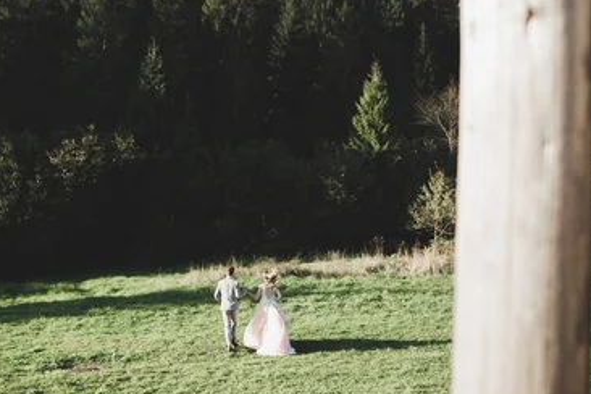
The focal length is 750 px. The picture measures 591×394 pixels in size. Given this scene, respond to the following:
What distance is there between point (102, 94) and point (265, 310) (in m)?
23.6

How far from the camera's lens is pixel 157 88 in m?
32.0

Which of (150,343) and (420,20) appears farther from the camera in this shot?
(420,20)

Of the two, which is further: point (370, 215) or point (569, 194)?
point (370, 215)

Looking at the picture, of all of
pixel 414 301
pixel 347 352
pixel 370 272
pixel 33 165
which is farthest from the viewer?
pixel 33 165

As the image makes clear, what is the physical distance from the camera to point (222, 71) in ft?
121

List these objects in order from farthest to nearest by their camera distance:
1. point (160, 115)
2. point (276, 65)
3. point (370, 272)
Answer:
point (276, 65), point (160, 115), point (370, 272)

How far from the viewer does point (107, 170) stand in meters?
28.0

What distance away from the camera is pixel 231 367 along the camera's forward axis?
9.86m

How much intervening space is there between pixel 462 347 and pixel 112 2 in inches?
1395

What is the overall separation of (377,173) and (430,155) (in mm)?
2557

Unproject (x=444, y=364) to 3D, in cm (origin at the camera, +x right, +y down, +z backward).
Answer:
(189, 212, -954)

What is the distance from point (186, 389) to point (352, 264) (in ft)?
37.7

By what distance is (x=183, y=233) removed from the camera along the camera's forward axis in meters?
28.4

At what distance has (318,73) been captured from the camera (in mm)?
38494

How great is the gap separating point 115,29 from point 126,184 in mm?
8526

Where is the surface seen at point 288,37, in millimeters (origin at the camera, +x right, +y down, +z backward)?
(-377, -7960, -37892)

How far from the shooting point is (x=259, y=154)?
30.5m

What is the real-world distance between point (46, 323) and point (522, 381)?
1370cm

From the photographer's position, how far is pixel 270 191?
29.3 m

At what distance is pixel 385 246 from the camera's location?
1136 inches

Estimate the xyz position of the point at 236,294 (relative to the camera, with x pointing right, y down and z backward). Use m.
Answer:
(-0.87, 1.44, -11.03)
